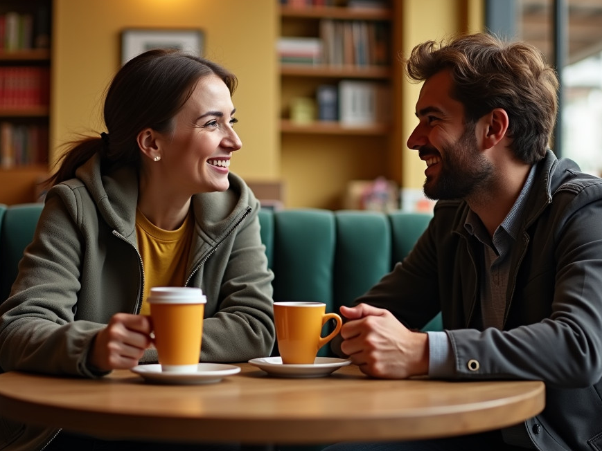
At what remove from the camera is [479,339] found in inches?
45.4

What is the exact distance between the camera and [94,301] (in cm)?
152

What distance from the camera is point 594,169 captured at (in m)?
6.18

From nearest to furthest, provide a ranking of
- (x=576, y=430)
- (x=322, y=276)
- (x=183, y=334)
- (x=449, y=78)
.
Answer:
(x=183, y=334), (x=576, y=430), (x=449, y=78), (x=322, y=276)

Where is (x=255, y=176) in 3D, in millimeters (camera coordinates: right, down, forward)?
(-300, -330, 5184)

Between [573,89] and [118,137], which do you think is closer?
[118,137]

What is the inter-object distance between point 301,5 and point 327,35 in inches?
11.5

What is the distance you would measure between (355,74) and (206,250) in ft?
13.0

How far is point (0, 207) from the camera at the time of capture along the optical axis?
1.95 m

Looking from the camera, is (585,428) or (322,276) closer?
(585,428)

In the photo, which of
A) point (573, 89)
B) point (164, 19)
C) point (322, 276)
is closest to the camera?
point (322, 276)

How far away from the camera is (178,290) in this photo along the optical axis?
1.07 m

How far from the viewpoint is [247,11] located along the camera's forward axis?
17.0 ft

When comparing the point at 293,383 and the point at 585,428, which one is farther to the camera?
the point at 585,428

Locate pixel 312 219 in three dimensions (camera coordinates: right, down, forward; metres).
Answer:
(0.03, -0.02, 1.99)

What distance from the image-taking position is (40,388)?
105cm

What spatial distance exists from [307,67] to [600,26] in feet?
14.7

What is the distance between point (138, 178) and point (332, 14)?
12.8 ft

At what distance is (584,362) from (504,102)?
61 cm

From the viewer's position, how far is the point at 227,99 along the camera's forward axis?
1720 millimetres

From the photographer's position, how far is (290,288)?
1950 mm

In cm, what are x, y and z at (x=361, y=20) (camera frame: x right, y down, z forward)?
(43, -146, 551)

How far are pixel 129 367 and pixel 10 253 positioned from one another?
90 cm
